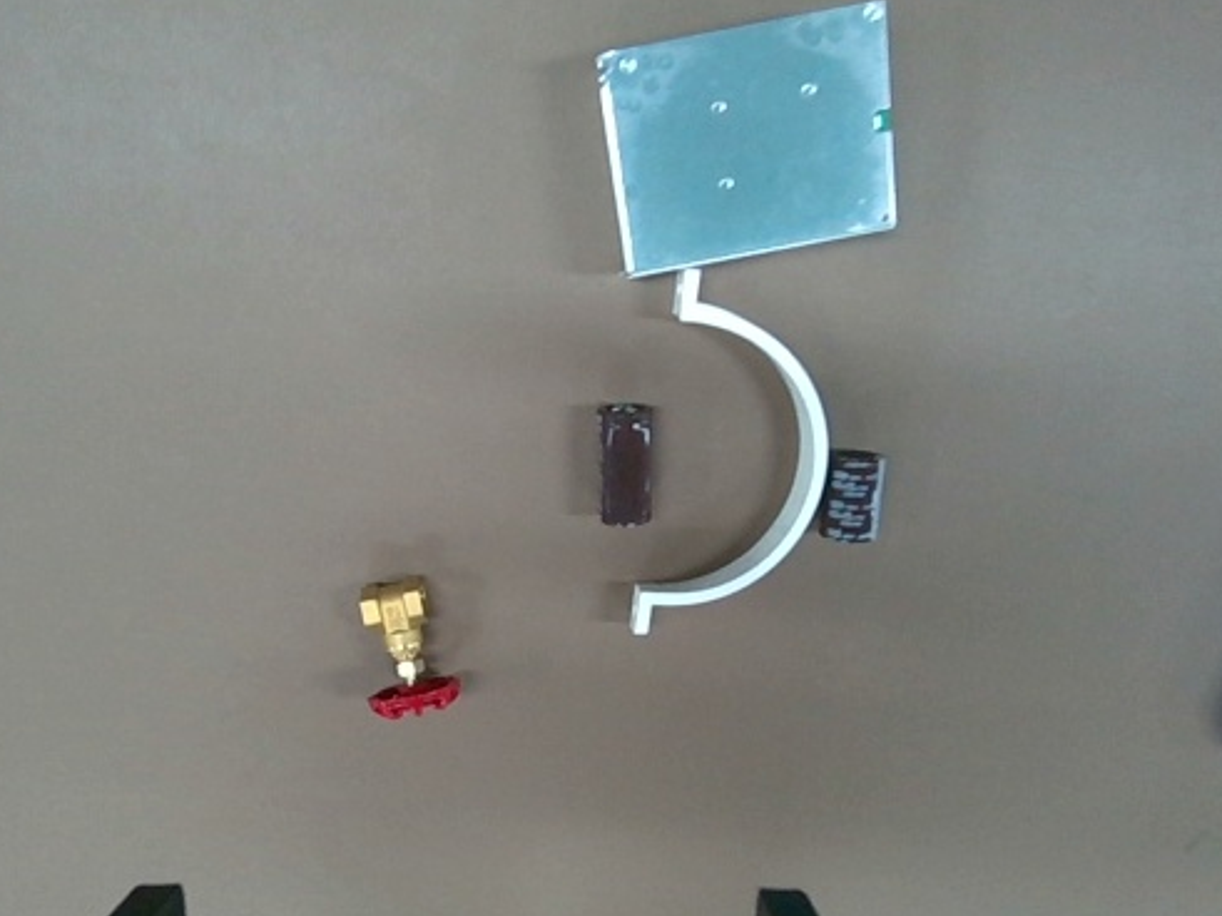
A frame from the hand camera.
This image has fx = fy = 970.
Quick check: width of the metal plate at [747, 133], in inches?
5.1 in.
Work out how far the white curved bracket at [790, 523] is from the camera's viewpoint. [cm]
52.9 cm.
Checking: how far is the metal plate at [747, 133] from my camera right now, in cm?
44.0 cm.
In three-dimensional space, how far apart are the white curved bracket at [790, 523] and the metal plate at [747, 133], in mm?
200 mm.
